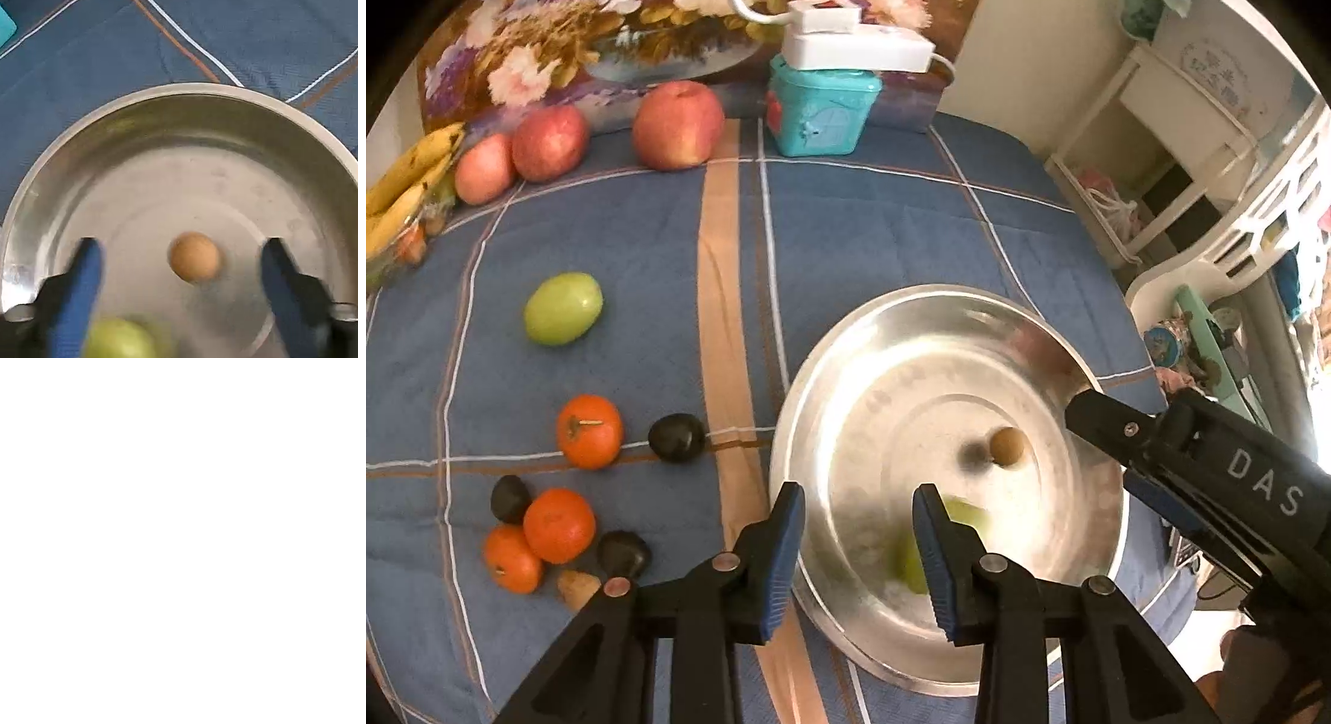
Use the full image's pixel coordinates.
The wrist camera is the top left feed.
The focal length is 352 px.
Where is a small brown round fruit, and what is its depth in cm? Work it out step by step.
Position in the image: (194, 257)
Edges: (175, 238), (214, 277)
Size in the image = sqrt((214 - 175)^2 + (277 - 238)^2) = 55 px
Actual size ≈ 3.0 cm
Depth = focal length * actual size / size in the image = 352 * 3.0 / 55 = 19.2 cm
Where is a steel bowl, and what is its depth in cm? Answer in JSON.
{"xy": [294, 128], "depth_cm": 18.0}
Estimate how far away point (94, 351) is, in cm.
15.9
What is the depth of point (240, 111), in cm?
19.5
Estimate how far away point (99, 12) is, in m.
0.290
